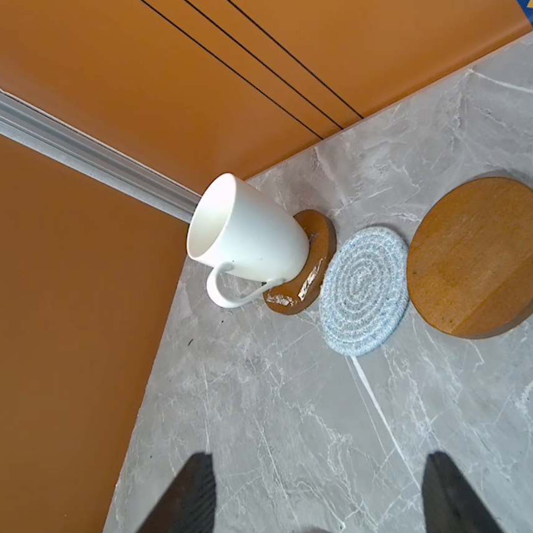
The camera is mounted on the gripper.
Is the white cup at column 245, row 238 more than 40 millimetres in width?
yep
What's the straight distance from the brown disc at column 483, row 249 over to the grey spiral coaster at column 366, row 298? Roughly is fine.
I get 110 millimetres.
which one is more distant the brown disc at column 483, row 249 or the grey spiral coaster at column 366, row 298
Probably the grey spiral coaster.
